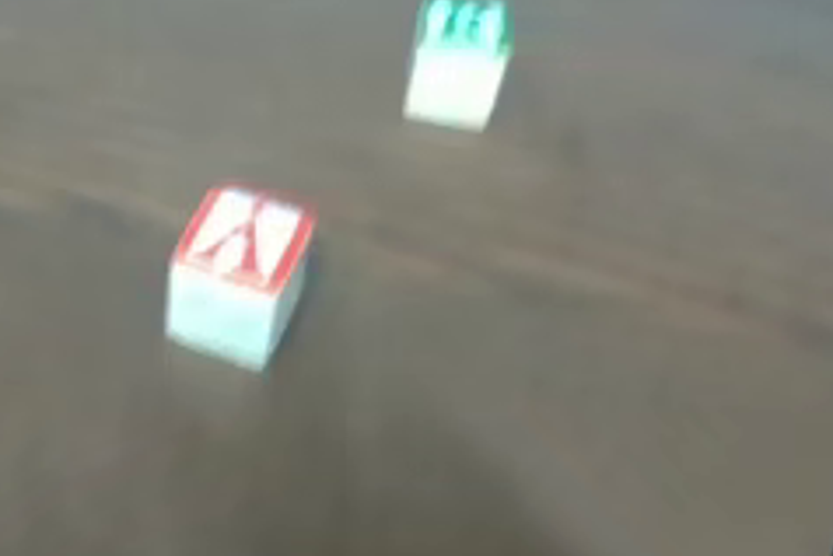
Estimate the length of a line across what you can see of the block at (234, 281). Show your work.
Real size ≈ 4.5 cm
Edge pixels: (210, 354), (263, 195)
Apparent size = √((263 − 210)² + (354 − 195)²) = 168 px
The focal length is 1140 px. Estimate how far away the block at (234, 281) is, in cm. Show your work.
Distance = focal length × real size / apparent size = 1140 × 4.5 / 168 = 30.5 cm
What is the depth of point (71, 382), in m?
0.297
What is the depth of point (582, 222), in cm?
36.6
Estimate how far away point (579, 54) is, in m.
0.435
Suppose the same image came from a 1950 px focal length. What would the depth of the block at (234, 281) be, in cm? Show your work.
Distance = focal length × real size / apparent size = 1950 × 4.5 / 168 = 52.2 cm
